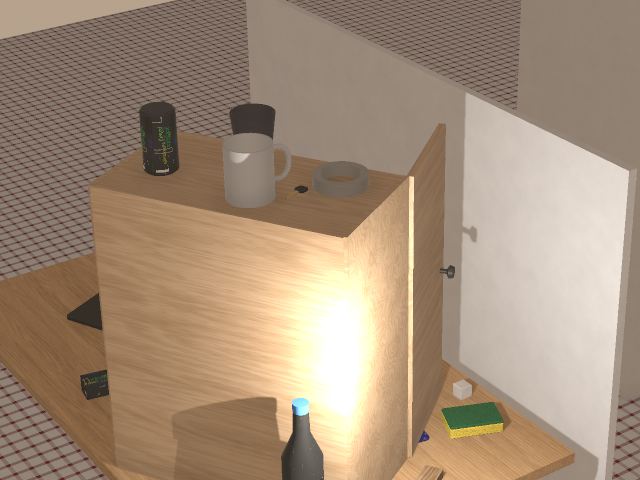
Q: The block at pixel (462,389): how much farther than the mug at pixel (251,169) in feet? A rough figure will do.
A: around 2 ft
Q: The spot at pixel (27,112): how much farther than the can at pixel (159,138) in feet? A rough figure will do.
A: around 13 ft
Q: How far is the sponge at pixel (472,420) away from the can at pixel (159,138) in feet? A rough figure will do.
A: around 3 ft
